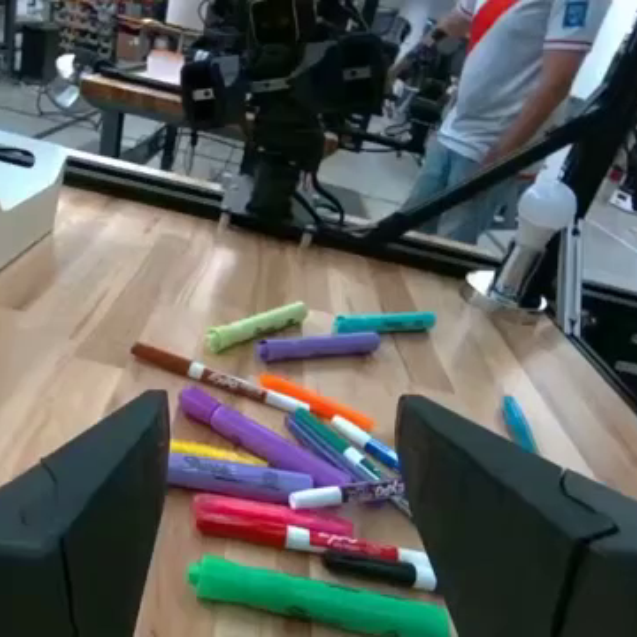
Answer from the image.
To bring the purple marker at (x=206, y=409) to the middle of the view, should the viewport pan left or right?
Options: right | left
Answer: left
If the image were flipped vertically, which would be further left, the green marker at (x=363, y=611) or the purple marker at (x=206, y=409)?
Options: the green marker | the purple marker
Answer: the purple marker
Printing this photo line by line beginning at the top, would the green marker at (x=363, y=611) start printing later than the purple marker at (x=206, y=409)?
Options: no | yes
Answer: yes
